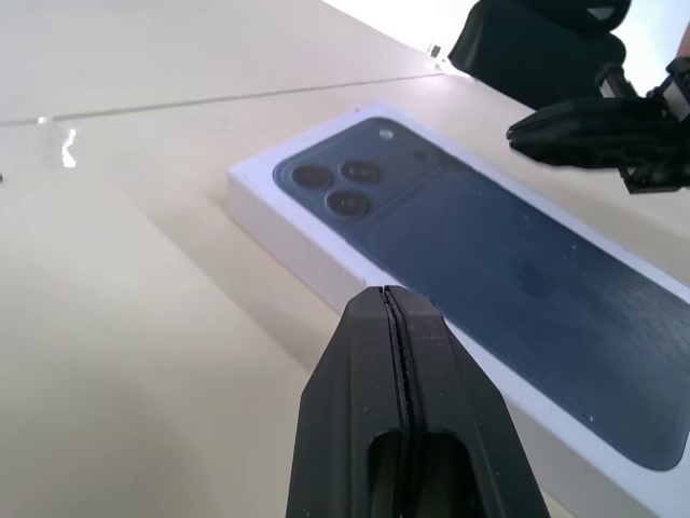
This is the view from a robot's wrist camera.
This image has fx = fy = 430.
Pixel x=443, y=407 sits 61 mm from the camera.
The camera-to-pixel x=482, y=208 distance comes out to 188 mm.
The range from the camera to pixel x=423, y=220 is 171 mm.
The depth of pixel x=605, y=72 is 236 mm.
